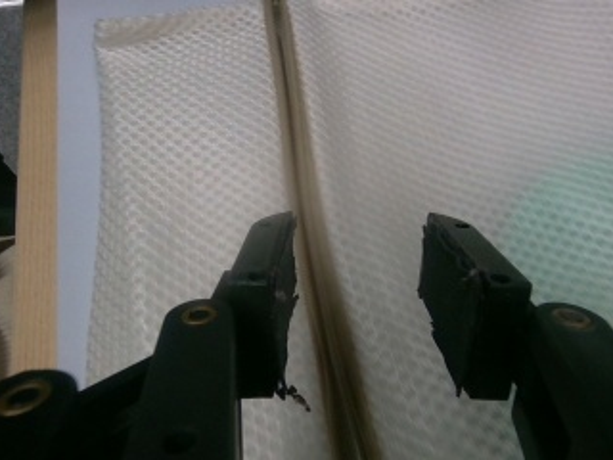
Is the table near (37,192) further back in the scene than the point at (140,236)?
yes
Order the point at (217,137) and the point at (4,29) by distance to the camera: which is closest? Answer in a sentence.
It looks like the point at (217,137) is nearer.
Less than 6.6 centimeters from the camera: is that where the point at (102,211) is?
no
